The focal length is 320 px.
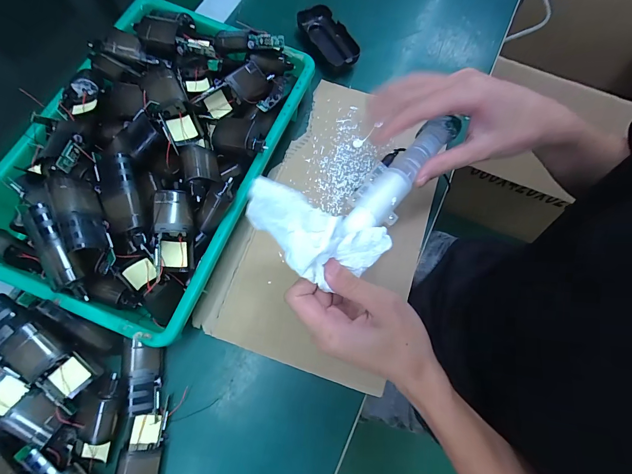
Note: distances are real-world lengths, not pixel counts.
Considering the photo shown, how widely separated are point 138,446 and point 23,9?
1.045 meters

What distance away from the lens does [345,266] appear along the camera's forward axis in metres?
0.260

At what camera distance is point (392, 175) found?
0.936 feet

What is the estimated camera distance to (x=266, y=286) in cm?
36.7

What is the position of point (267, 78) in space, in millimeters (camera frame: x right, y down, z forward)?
(-57, -188, 378)

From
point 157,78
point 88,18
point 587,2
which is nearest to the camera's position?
point 157,78

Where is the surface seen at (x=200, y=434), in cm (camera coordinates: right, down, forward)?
(-11.8, 20.1, 32.6)

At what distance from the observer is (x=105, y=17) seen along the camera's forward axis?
873 mm

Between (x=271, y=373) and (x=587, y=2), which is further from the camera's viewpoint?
(x=587, y=2)

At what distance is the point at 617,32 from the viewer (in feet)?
2.574

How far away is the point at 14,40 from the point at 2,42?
2.6 cm

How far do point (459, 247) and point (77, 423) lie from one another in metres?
0.492

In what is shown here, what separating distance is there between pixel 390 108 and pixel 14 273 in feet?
1.523

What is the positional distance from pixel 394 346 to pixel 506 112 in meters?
0.208

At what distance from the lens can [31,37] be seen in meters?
0.820

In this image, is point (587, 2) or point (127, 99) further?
point (587, 2)

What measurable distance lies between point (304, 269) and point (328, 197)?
191 millimetres

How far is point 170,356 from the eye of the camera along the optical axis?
1.120 ft

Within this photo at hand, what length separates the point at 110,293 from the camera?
313mm

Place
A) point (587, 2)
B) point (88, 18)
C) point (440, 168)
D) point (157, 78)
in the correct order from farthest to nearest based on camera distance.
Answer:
point (88, 18) > point (587, 2) > point (157, 78) > point (440, 168)

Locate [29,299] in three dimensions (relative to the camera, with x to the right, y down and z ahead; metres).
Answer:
(-0.267, 0.058, 0.298)

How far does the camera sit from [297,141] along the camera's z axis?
0.427 metres
